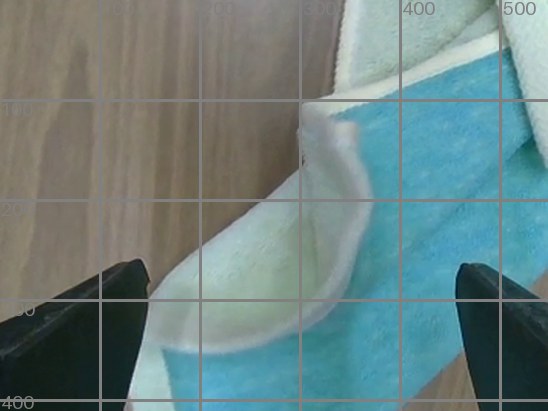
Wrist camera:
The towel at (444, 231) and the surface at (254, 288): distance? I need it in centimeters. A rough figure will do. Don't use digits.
seven centimetres

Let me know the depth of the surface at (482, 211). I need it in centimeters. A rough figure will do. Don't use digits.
twenty-one centimetres

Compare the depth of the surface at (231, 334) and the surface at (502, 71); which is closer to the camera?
the surface at (502, 71)

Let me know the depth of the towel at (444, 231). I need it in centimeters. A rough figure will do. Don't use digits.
twenty-one centimetres

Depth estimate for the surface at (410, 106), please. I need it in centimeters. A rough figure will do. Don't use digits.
twenty centimetres

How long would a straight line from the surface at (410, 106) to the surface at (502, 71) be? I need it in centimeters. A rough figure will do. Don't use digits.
three centimetres

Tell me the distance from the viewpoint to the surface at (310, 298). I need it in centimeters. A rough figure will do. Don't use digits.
twenty-two centimetres

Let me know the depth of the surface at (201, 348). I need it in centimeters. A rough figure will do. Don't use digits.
twenty-two centimetres

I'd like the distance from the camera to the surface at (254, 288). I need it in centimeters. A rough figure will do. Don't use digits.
twenty-two centimetres

